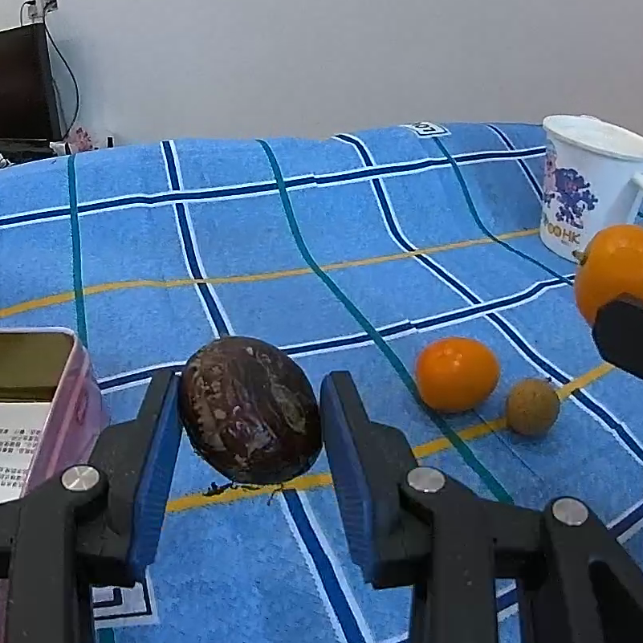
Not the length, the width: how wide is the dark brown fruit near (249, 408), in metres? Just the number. 0.031
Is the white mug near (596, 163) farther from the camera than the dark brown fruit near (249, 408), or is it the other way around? white mug
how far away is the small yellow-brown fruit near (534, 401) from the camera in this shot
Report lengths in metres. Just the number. 0.182
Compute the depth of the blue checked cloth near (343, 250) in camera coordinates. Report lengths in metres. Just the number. 0.346
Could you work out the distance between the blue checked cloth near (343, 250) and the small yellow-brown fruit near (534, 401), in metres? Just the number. 0.186
